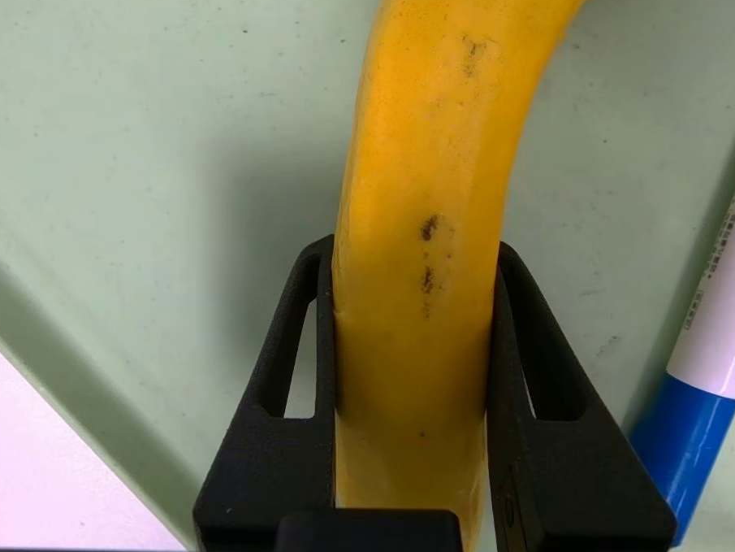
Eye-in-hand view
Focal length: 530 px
Question: Tell me the distance from the camera to the point at <118, 507>. (in centimeters) Digits only.
Answer: 14.8

Question: what depth is the point at <170, 49> at
(in centimeters) Digits only.
Answer: 12.5

Question: What is the direct line distance between the point at <684, 162> and the point at <503, 528>? (in centimeters) Digits only.
Answer: 9.1

Question: Estimate depth: the point at <685, 541>. (in centimeters) Digits only.
Answer: 13.6

